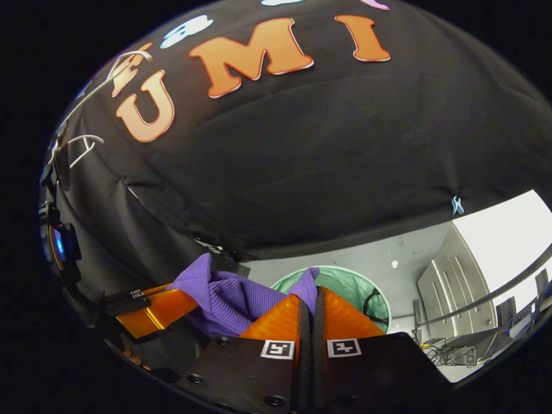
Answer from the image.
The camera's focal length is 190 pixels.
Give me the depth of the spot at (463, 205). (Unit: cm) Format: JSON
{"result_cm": 74.6}
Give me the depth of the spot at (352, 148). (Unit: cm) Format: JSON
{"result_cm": 65.0}
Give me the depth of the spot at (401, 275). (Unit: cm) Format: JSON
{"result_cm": 80.3}
